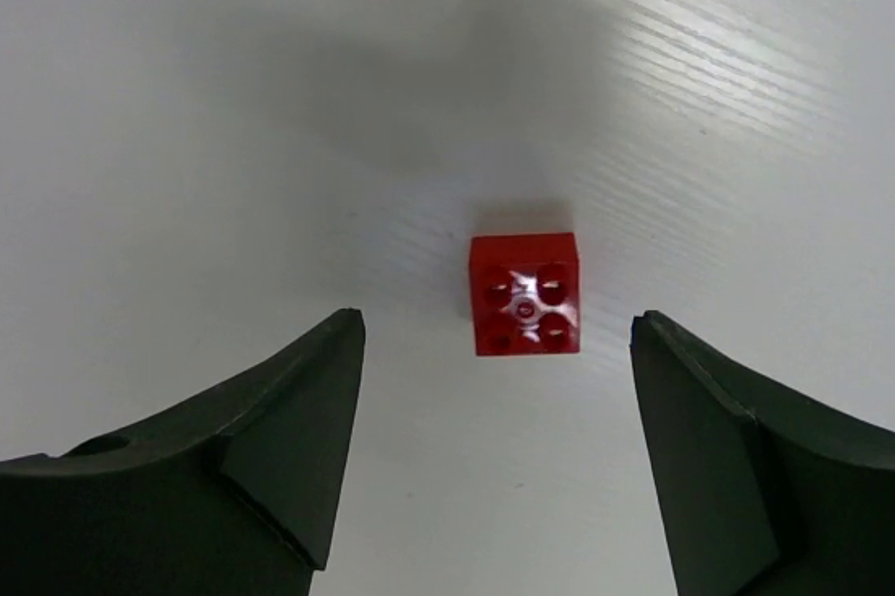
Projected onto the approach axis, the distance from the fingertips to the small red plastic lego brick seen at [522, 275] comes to 1 in.
